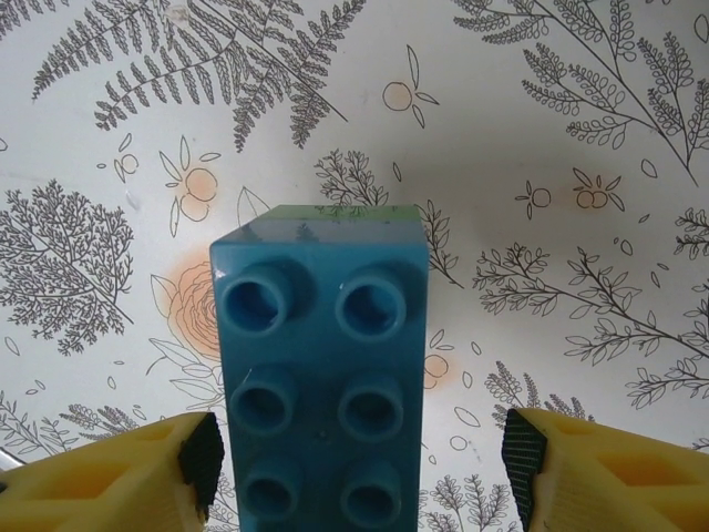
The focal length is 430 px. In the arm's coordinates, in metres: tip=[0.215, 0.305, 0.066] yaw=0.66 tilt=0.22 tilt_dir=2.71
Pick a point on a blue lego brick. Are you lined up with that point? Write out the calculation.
Blue lego brick: at (321, 285)
Where the gripper would land: (363, 430)
Offset right in the picture ≈ -0.005 m
Offset up in the picture ≈ 0.036 m
Picture right, in the arm's axes = (cos(yaw), sin(yaw)) = (cos(0.66), sin(0.66)) = (0.790, 0.613)
Picture up, in the arm's axes = (-sin(yaw), cos(yaw)) = (-0.613, 0.790)
Move = offset right × picture right + offset up × picture up = -0.005 × (0.790, 0.613) + 0.036 × (-0.613, 0.790) = (-0.026, 0.025) m
Goal = tip + move = (0.215, 0.305) + (-0.026, 0.025) = (0.189, 0.330) m
Distance to move = √((-0.026)² + 0.025²) = 0.036 m
Lined up (within 0.02 m)? 0.036 ≥ 0.02, so no
